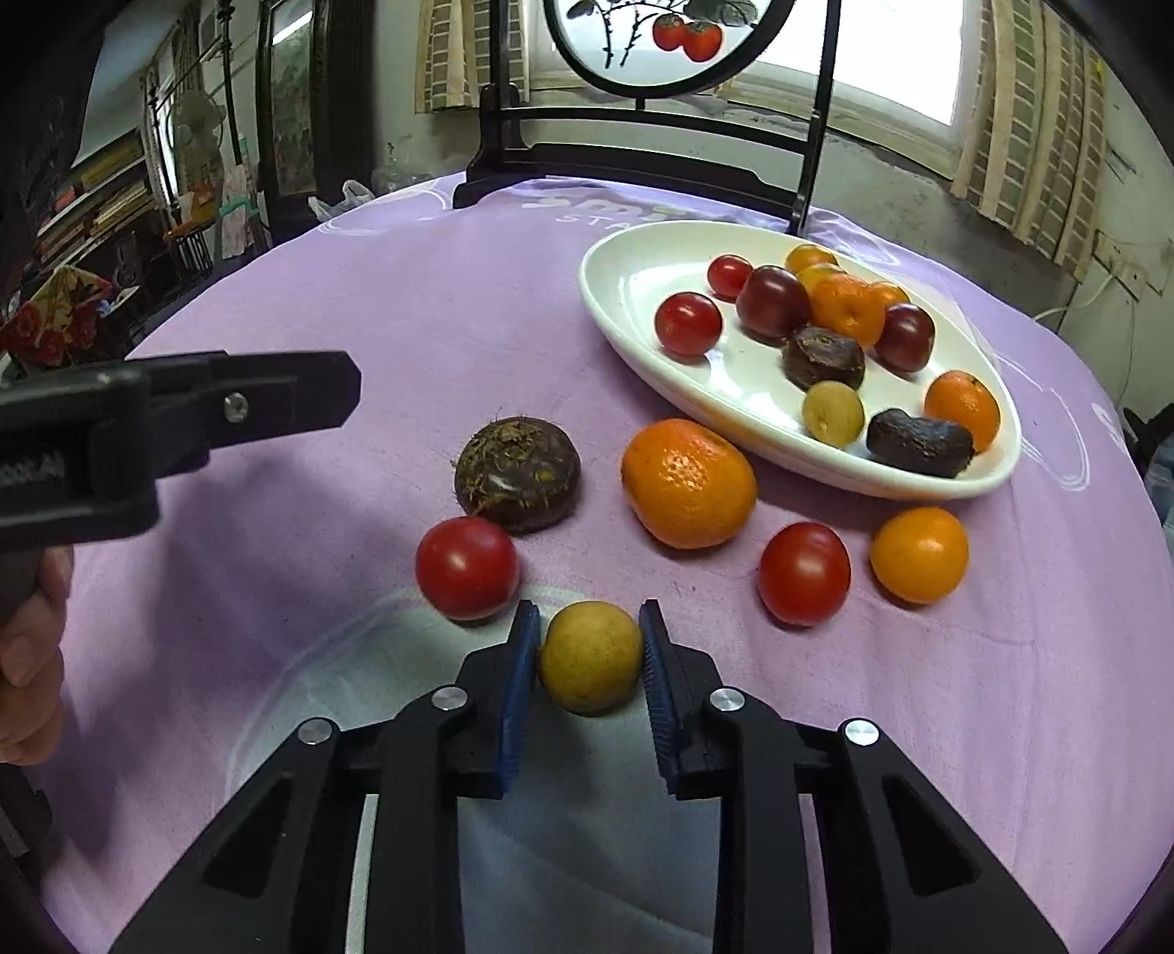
<question>What distance is there between the white plate at (632, 294) and the purple cloth at (367, 294)? Use a full sentence.</question>
<answer>Taking depth into account, the white plate and the purple cloth are 0.177 m apart.</answer>
<question>What distance is there between the red tomato at (467, 567) and the yellow fruit at (591, 657)? Use a full sentence.</question>
<answer>Taking depth into account, the red tomato and the yellow fruit are 0.039 m apart.</answer>
<question>Determine whether the red tomato is narrower than 0.013 m. (Y/N)</question>
<answer>N</answer>
